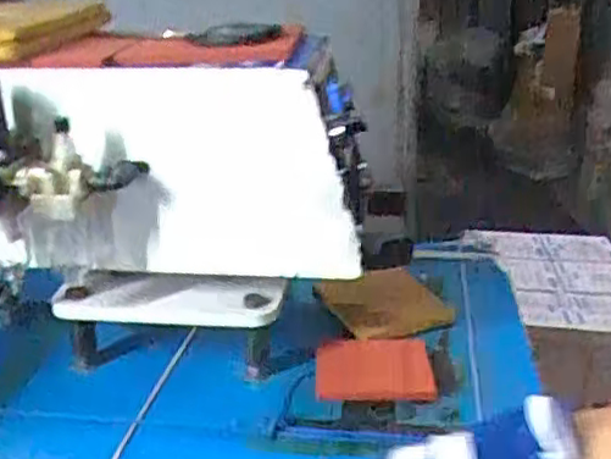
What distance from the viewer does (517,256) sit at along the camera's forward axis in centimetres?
177.8

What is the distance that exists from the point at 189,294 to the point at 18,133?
0.600 ft

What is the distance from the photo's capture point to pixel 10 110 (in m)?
0.56

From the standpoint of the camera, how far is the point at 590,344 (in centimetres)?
151.5

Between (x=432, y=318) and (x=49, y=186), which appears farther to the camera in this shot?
(x=432, y=318)

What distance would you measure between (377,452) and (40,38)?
1.225 feet

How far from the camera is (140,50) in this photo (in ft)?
1.88

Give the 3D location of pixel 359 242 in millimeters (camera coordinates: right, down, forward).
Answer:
(40, 10, 577)

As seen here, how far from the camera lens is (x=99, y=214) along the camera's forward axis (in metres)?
0.56

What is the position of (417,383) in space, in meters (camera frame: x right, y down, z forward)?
(0.091, 0.125, 0.625)

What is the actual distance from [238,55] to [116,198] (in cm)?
13.7

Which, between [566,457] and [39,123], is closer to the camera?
[566,457]

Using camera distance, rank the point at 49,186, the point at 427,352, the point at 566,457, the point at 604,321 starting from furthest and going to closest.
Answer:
the point at 604,321
the point at 427,352
the point at 49,186
the point at 566,457

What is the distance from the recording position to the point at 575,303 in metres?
1.58

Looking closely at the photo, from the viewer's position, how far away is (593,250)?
71.89 inches

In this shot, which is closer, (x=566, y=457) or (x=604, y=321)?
(x=566, y=457)

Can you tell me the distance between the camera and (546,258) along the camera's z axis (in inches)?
69.96

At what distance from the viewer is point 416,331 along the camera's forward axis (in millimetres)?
696

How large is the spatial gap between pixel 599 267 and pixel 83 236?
1.45 m

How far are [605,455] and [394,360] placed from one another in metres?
0.29

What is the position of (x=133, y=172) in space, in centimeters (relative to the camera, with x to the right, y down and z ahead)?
(-12.5, -4.1, 55.0)

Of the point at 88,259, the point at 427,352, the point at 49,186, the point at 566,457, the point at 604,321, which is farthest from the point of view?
the point at 604,321

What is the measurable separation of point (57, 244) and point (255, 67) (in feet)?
0.67
